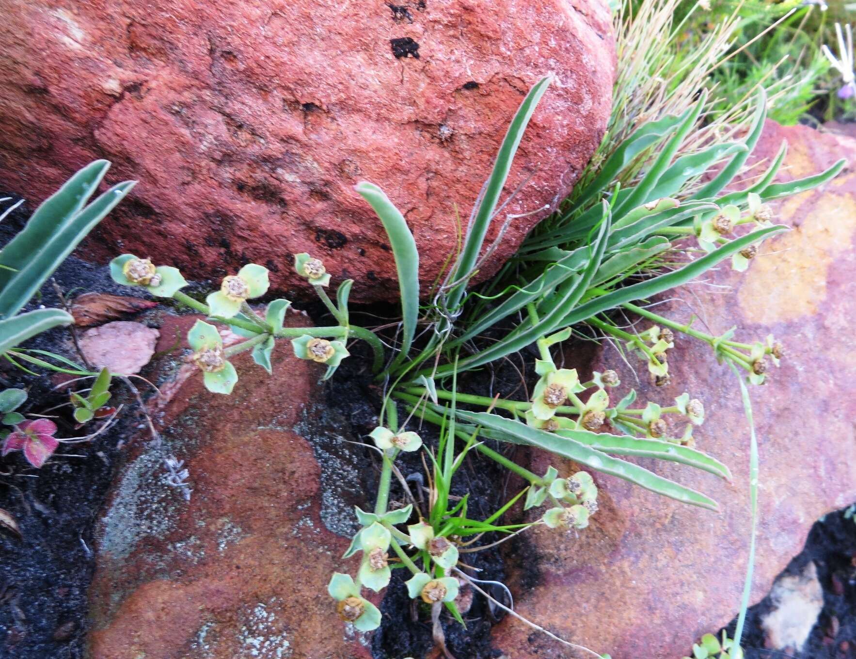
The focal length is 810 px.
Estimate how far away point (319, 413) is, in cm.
28.1
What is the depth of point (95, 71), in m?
0.25
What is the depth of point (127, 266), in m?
0.20
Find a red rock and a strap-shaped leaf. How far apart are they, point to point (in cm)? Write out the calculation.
Red rock: at (119, 345), depth ≈ 26.6 cm
Strap-shaped leaf: at (587, 456), depth ≈ 24.5 cm
Difference across the image ≈ 15.4 cm
Depth difference = 26.6 − 24.5 = 2.1 cm
Straight-line distance = √(difference across the image² + depth difference²) = √(15.4² + 2.1²) = 15.5 cm
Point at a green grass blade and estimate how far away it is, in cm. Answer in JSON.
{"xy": [752, 501], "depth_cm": 29.0}
